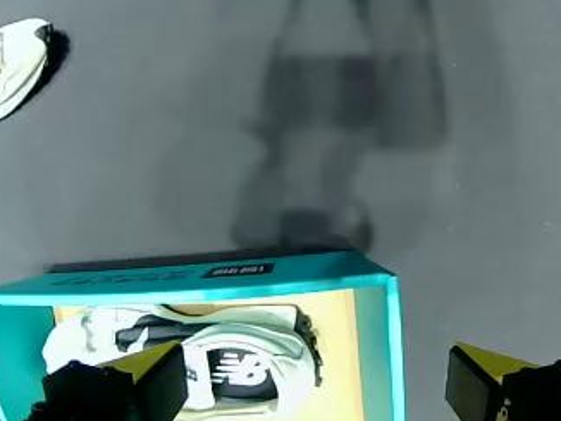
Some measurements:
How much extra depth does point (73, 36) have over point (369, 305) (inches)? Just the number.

3.5

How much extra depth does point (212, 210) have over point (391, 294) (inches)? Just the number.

5.7

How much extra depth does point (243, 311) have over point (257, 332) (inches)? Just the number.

2.0

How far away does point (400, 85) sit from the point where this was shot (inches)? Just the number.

14.1

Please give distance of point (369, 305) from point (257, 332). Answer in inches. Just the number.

3.7

